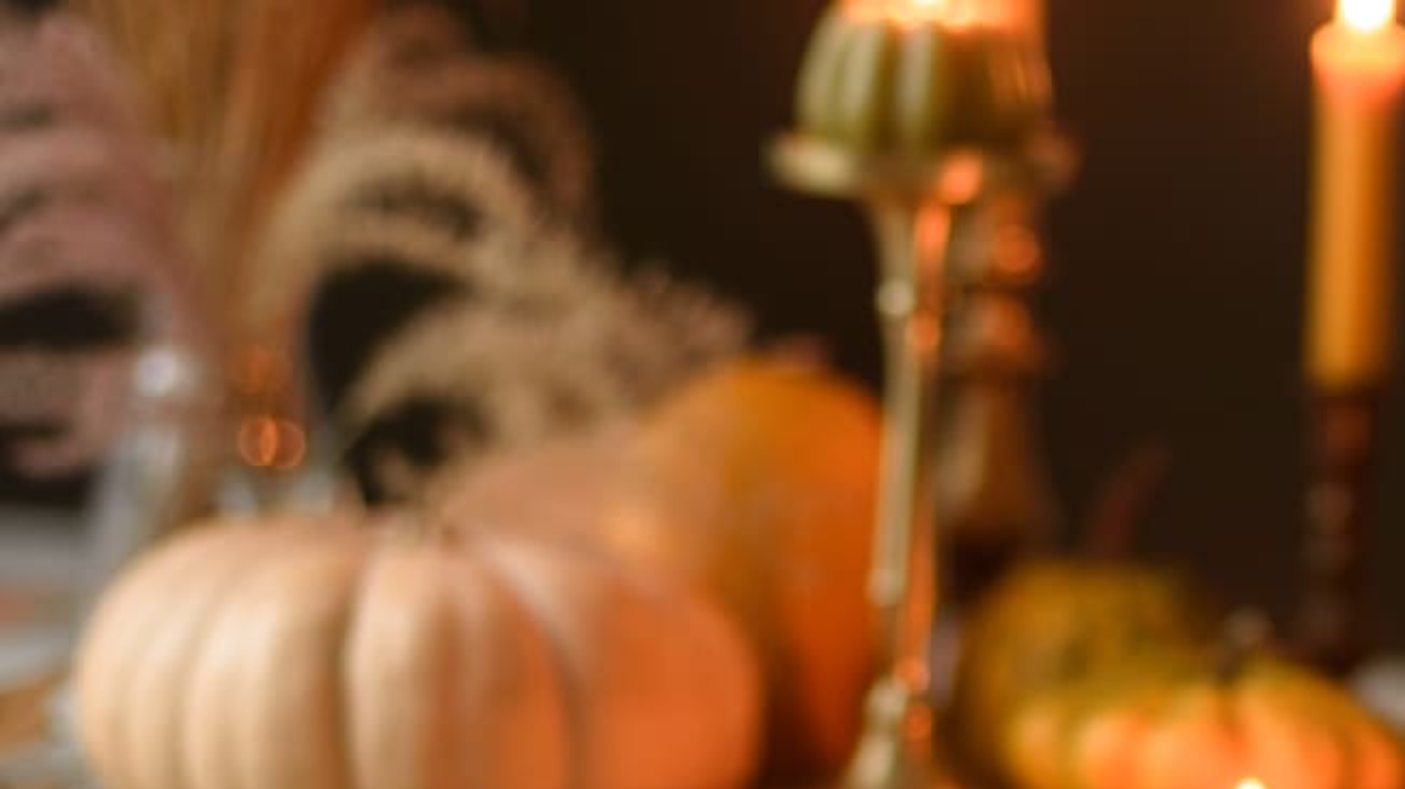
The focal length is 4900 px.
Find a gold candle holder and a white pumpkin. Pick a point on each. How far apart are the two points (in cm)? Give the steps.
Gold candle holder: at (901, 576), depth ≈ 136.1 cm
White pumpkin: at (410, 699), depth ≈ 131.1 cm
Gap in the image plane ≈ 13.3 cm
Depth gap = 136.1 - 131.1 = 5.0 cm
Straight-line distance = sqrt(gap in the image plane^2 + depth gap^2) = sqrt(13.3^2 + 5.0^2) = 14.2 cm
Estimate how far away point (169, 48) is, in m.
1.50
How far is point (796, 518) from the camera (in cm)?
144.3
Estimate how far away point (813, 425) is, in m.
1.46
